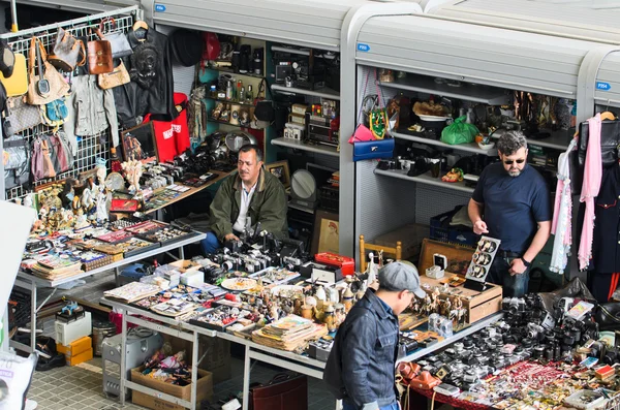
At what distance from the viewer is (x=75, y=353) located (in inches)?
371

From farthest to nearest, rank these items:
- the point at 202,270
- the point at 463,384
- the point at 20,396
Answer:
the point at 202,270
the point at 463,384
the point at 20,396

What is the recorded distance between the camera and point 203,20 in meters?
10.7

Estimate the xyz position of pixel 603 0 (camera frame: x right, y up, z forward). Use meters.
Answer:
(2.53, 1.76, 9.89)

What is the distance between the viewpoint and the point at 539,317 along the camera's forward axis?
835 centimetres

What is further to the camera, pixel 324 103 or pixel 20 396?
pixel 324 103

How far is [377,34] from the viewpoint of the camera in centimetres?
952

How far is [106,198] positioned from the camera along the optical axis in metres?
10.5

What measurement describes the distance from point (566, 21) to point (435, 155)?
5.41 feet

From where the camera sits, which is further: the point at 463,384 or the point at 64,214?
the point at 64,214

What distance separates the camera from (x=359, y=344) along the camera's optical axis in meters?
6.25

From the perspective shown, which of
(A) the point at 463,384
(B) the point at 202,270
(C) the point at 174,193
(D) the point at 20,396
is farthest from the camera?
(C) the point at 174,193

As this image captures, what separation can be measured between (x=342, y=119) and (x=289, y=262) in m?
1.44

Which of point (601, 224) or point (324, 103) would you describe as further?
point (324, 103)

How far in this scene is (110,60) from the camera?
1047 centimetres

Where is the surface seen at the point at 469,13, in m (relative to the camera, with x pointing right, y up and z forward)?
(1.37, 1.64, 9.86)

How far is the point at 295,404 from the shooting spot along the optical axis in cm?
817

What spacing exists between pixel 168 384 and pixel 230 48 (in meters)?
4.34

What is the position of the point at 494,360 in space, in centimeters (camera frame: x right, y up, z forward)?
(126, -106, 783)

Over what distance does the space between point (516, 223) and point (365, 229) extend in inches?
70.8

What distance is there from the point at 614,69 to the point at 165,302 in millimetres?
3684

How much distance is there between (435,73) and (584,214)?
64.8 inches

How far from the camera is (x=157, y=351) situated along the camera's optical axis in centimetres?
883
